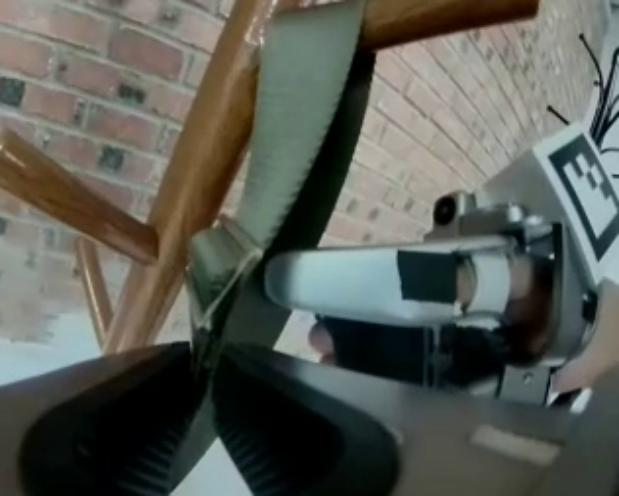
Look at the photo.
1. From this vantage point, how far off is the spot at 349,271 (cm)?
11.9 cm.
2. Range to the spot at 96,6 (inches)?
9.2 in.
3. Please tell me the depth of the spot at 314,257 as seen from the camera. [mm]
120 mm.
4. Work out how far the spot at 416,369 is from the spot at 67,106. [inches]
19.0 in.
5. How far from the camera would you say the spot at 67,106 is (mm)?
284 mm.
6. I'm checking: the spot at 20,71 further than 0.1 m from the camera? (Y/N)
Y.
